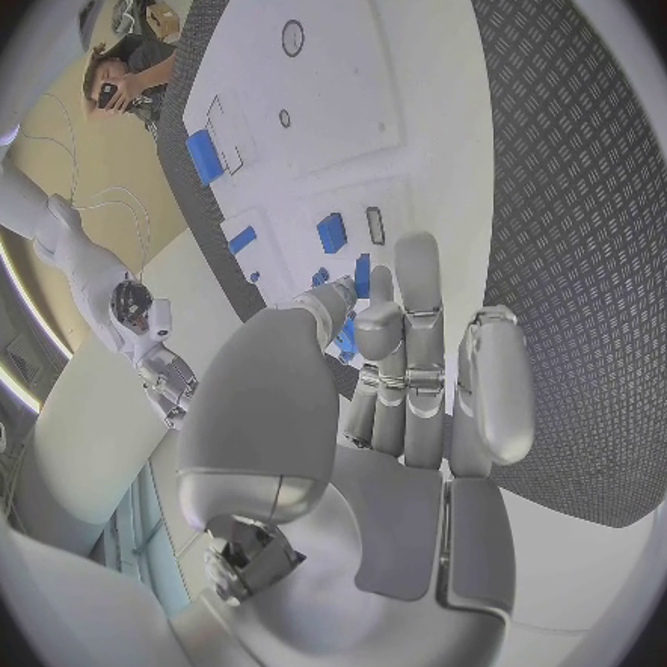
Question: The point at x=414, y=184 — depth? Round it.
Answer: 4 in

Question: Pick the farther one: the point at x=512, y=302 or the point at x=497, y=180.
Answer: The point at x=512, y=302

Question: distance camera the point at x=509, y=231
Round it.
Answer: 3 in

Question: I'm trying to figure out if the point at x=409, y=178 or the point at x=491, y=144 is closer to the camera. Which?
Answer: The point at x=491, y=144

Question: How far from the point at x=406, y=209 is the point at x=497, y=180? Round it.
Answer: 2 in

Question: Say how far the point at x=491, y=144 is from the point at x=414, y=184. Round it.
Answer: 2 in

